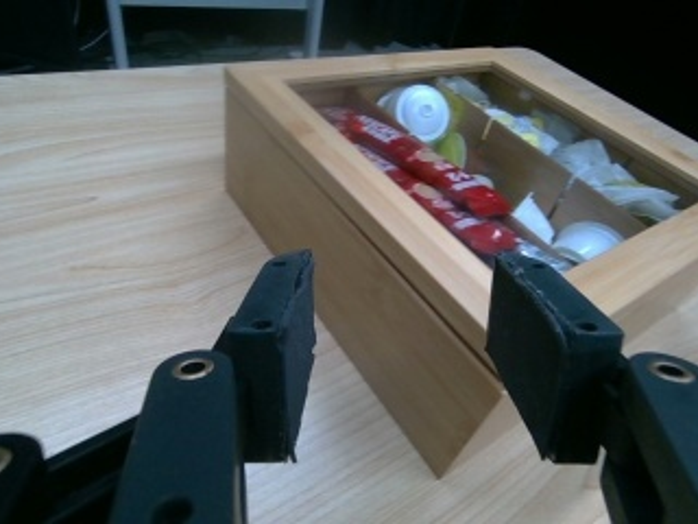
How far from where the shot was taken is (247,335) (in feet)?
0.234

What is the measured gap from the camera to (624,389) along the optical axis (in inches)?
2.62

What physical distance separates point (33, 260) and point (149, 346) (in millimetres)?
87

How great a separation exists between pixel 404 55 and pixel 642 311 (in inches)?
9.05

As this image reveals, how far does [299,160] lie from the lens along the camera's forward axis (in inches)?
8.98

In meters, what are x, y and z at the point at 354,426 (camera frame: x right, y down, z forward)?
(0.003, 0.077, 0.221)

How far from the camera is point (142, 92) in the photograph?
1.314 feet

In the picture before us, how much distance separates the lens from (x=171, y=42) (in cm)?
201.8

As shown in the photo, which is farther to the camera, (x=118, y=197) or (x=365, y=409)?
(x=118, y=197)

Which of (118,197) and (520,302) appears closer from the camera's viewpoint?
(520,302)

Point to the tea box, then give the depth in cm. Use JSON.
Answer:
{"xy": [354, 295], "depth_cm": 22.3}

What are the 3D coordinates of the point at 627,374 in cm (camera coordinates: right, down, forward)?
(4.0, 1.6, 6.6)

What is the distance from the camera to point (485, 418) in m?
0.170

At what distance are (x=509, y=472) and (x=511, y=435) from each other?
2.0 cm

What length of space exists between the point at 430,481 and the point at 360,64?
251 mm

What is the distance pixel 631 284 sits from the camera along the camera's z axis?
18.3cm

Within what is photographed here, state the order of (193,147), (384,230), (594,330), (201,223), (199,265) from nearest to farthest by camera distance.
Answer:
(594,330)
(384,230)
(199,265)
(201,223)
(193,147)

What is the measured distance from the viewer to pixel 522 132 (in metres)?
0.339
